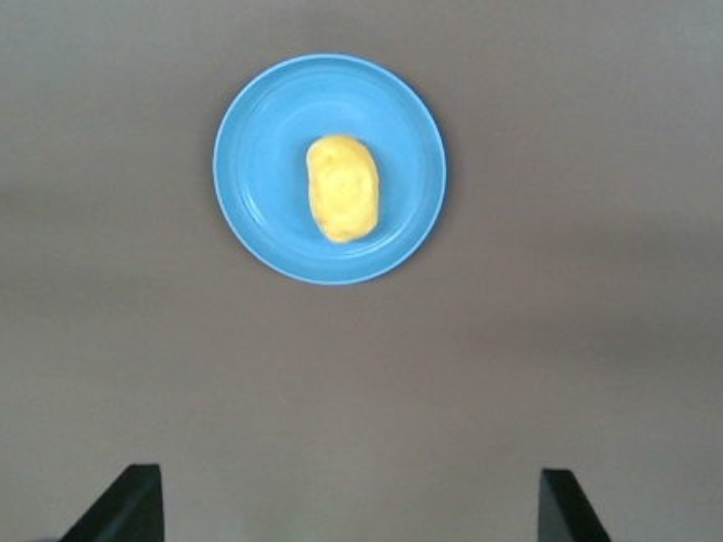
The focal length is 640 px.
**The blue plate at (254,123) — depth? Measure in cm.**
55.4 centimeters

**In this picture, how far from the camera is the potato at (342,189)? Measure in cm.**
52.6 centimeters

**I'd like the distance from the camera to the spot at (300,353). Measure in cm.**
62.9 centimeters

**Can you tell if the spot at (244,196) is closer to the camera than the spot at (219,438)? Answer yes or no.**
Yes

**what depth is the spot at (161,247) at
Measure in cm.**
60.8 centimeters

**How much deeper does the spot at (223,385) sit in the image than the spot at (708,178)? Measure in cm.**
10.0 centimeters

**distance from the blue plate at (254,123) to the potato at (342,189)? Measure in cm.**
10.2 centimeters

